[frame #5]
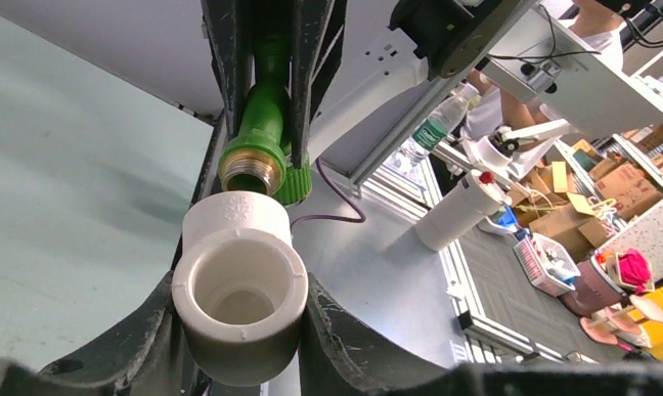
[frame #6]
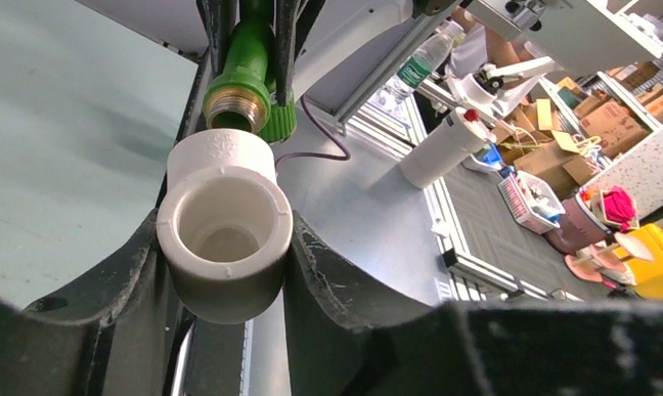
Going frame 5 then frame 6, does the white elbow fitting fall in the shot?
no
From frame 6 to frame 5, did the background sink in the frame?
yes
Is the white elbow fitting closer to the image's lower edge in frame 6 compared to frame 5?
no
